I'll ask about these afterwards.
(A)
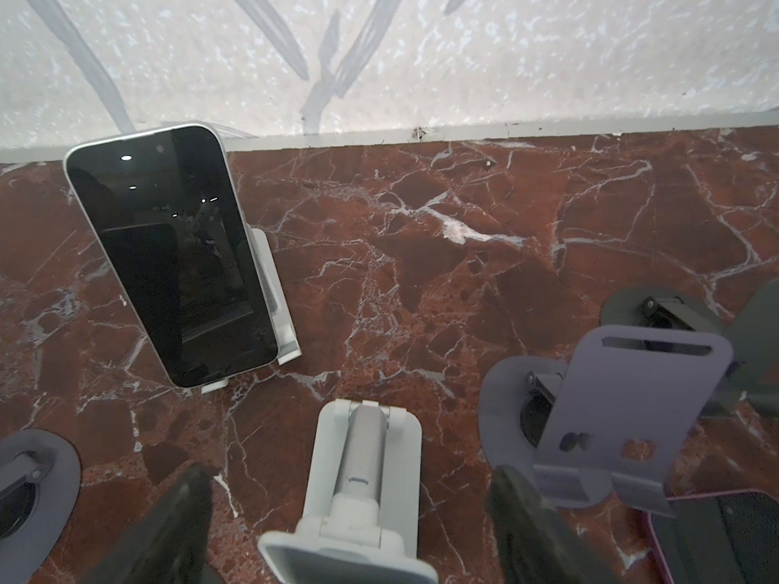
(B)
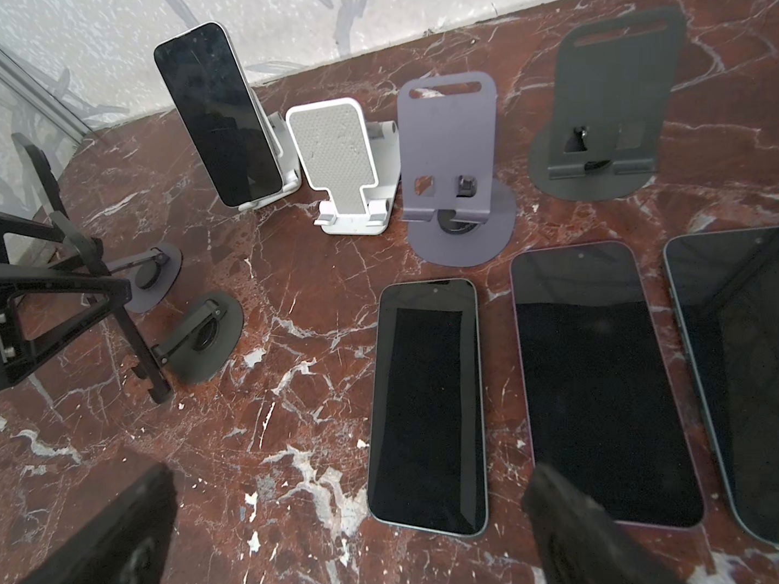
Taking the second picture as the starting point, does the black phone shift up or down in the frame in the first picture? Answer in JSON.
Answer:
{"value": "up"}
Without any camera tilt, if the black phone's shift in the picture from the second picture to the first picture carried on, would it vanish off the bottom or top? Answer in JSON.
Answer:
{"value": "top"}
